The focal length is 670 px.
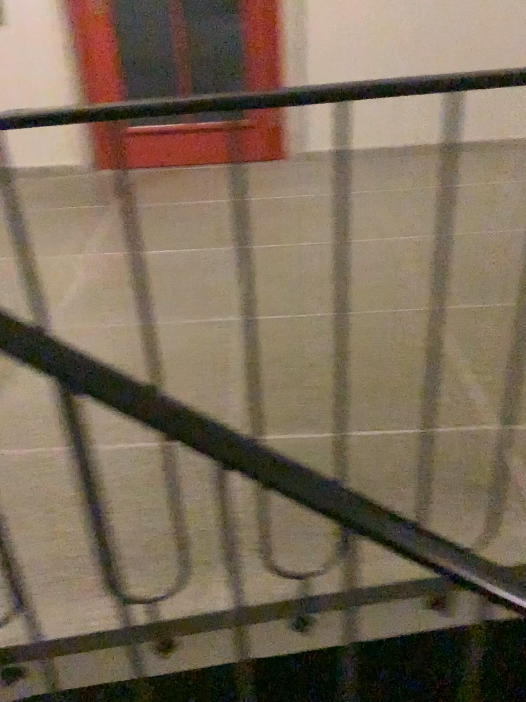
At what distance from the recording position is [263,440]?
1.67 meters

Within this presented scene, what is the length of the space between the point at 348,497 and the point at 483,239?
2.40 metres

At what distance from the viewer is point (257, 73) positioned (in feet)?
12.6

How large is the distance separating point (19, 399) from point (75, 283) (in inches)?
34.0

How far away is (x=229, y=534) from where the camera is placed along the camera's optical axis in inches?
55.1

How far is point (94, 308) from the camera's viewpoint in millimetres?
2417

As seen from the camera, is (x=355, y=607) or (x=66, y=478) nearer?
(x=355, y=607)

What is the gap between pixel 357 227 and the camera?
3.04 meters

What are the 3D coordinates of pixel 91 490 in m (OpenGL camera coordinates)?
(-0.41, -0.33, -1.58)

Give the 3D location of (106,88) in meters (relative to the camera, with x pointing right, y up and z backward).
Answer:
(-0.91, 1.53, -3.90)

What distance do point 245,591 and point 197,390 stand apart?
27.8 inches

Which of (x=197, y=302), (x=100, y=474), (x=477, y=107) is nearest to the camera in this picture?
(x=100, y=474)

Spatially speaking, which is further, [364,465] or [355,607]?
[364,465]

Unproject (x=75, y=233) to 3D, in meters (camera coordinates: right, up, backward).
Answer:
(-0.89, 0.56, -3.15)

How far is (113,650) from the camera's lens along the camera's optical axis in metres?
1.29

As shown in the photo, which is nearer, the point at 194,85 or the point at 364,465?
the point at 364,465

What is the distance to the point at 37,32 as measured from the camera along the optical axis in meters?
3.75

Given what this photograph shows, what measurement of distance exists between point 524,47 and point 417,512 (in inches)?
126

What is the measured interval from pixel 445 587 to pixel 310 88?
0.90 m

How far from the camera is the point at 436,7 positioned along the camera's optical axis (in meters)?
3.71

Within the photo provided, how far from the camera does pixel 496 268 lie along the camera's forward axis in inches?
103

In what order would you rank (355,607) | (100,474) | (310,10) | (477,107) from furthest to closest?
(477,107)
(310,10)
(100,474)
(355,607)

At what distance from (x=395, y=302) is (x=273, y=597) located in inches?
52.5
